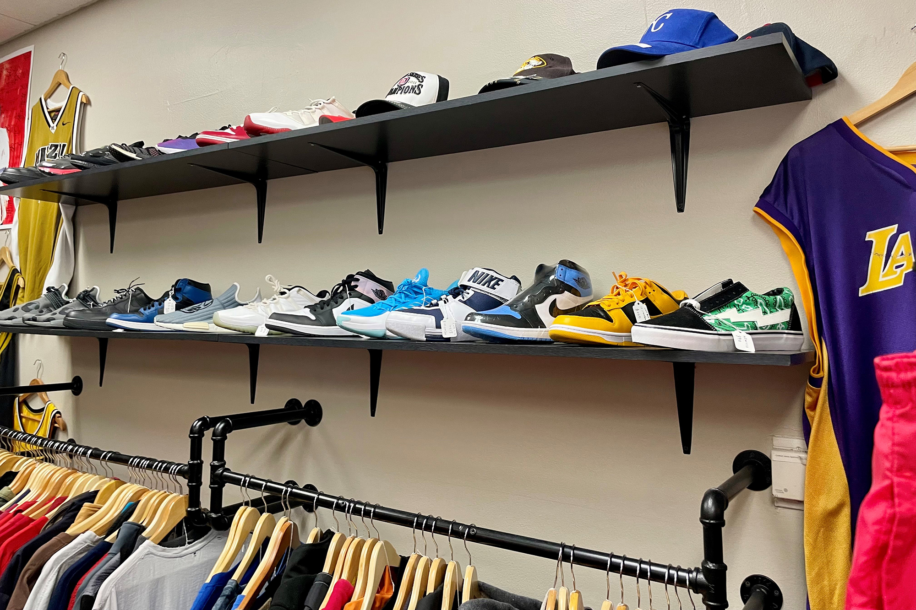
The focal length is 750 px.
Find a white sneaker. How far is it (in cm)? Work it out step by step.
Location: (266, 308)
Endpoints: (217, 325), (326, 290)
Size in the image = sqrt((326 - 217)**2 + (325 - 290)**2) = 114 px
Physical size ~ 26.6 cm
Depth = focal length * physical size / size in the image = 750 * 26.6 / 114 = 175.0 cm
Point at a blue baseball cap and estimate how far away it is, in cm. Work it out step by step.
Location: (671, 38)
Endpoints: (598, 58), (722, 23)
Size in the image = sqrt((722 - 598)**2 + (58 - 23)**2) = 129 px
Physical size ~ 22.3 cm
Depth = focal length * physical size / size in the image = 750 * 22.3 / 129 = 129.7 cm
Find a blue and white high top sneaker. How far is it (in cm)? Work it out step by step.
Location: (454, 307)
Endpoints: (396, 334), (516, 278)
Size in the image = sqrt((516 - 396)**2 + (334 - 278)**2) = 132 px
Physical size ~ 26.1 cm
Depth = focal length * physical size / size in the image = 750 * 26.1 / 132 = 148.3 cm
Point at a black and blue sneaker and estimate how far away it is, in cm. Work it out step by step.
Location: (534, 306)
Endpoints: (473, 336), (588, 276)
Size in the image = sqrt((588 - 473)**2 + (336 - 276)**2) = 130 px
Physical size ~ 24.0 cm
Depth = focal length * physical size / size in the image = 750 * 24.0 / 130 = 138.5 cm
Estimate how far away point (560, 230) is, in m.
1.659
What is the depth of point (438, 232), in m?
1.840
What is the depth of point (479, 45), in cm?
181.2
